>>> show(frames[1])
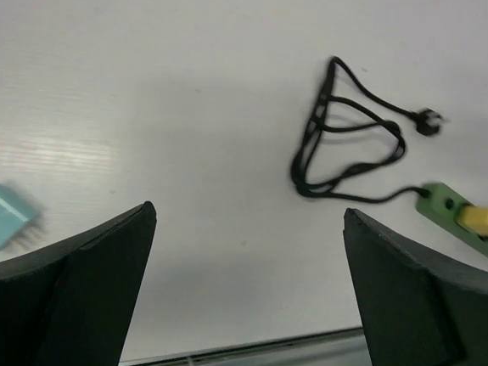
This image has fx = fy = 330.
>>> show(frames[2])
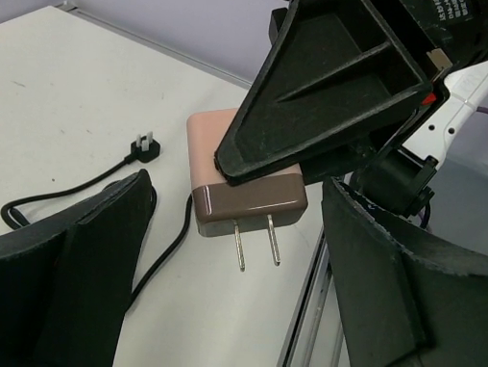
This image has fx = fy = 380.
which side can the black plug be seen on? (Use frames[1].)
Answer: Right
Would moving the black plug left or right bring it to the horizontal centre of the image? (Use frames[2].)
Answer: Right
